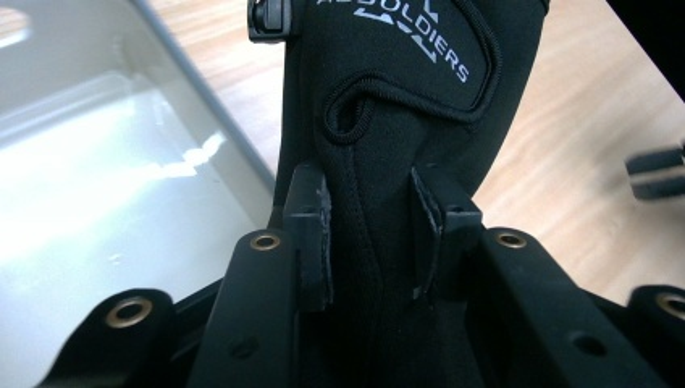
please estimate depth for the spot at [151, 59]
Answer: 27.0cm
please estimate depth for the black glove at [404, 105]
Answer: 9.8cm
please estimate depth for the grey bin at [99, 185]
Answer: 23.9cm
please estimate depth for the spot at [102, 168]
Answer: 24.2cm
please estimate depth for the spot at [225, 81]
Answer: 28.5cm
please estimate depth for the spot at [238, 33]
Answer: 30.0cm
